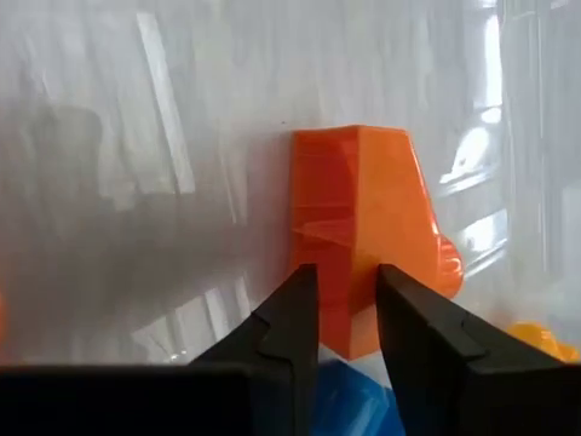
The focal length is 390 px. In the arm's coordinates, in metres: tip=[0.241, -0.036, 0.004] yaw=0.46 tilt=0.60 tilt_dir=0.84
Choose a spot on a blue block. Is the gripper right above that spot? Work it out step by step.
Blue block: pixel (345, 388)
Where the gripper would land: (346, 284)
Gap right in the picture: about 0.005 m
Gap up in the picture: about -0.035 m
Picture right, in the arm's axes = (cos(yaw), sin(yaw)) = (cos(0.46), sin(0.46)) = (0.896, 0.444)
Picture up, in the arm's axes = (-sin(yaw), cos(yaw)) = (-0.444, 0.896)
Move = gap right * picture right + gap up * picture up = 0.005 * (0.896, 0.444) + (-0.035) * (-0.444, 0.896) = (0.020, -0.029) m
Goal = tip + move = (0.241, -0.036) + (0.020, -0.029) = (0.261, -0.065) m
Length of the move = sqrt(0.020^2 + (-0.029)^2) = 0.035 m
Lined up (within 0.02 m)? 0.035 >= 0.02, so no
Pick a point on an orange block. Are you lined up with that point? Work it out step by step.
Orange block: pixel (363, 206)
Where the gripper would land: (346, 284)
Gap right in the picture: about 0.004 m
Gap up in the picture: about 0.022 m
Picture right, in the arm's axes = (cos(yaw), sin(yaw)) = (cos(0.46), sin(0.46)) = (0.896, 0.444)
Picture up, in the arm's axes = (-sin(yaw), cos(yaw)) = (-0.444, 0.896)
Move = gap right * picture right + gap up * picture up = 0.004 * (0.896, 0.444) + 0.022 * (-0.444, 0.896) = (-0.006, 0.021) m
Goal = tip + move = (0.241, -0.036) + (-0.006, 0.021) = (0.235, -0.015) m
Length of the move = sqrt((-0.006)^2 + 0.021^2) = 0.022 m
Lined up (within 0.02 m)? 0.022 >= 0.02, so no
